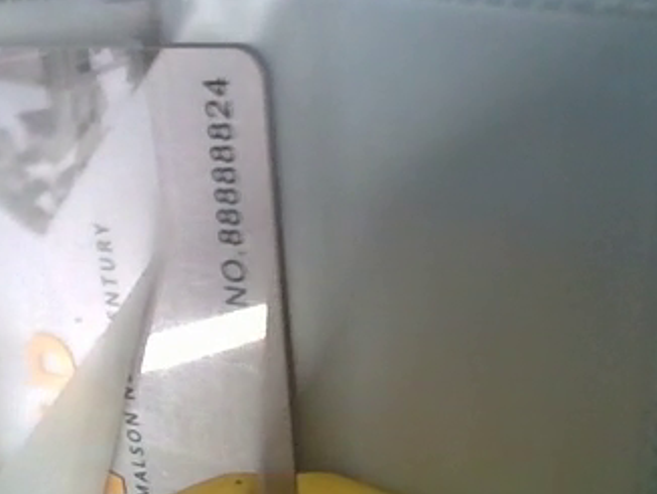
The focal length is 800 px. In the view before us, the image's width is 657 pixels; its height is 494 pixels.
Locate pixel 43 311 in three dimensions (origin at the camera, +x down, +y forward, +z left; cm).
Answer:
(0.8, 9.8, 3.6)

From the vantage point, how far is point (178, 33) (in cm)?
7.8

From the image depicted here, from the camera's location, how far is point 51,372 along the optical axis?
10.2 centimetres

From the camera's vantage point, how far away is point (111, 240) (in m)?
0.091

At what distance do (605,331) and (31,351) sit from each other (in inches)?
2.79

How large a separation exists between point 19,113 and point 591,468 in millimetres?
70

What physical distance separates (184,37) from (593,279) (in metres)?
0.044

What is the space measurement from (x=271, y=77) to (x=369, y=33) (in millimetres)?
11

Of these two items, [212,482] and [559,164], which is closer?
[559,164]

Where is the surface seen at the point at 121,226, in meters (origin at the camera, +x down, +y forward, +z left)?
(-0.002, 0.089, 0.024)

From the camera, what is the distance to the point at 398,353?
0.080 m

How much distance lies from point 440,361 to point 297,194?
0.022 metres

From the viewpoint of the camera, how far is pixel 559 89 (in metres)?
0.062

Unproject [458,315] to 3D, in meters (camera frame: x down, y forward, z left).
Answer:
(0.006, 0.074, -0.012)

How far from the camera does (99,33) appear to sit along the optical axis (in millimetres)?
81

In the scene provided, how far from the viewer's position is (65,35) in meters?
0.082

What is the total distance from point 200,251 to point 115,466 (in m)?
0.040

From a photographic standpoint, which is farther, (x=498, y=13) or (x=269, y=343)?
(x=269, y=343)

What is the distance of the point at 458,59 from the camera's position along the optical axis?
66mm

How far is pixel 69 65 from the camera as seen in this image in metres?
0.083

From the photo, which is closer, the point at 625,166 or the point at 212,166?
the point at 625,166
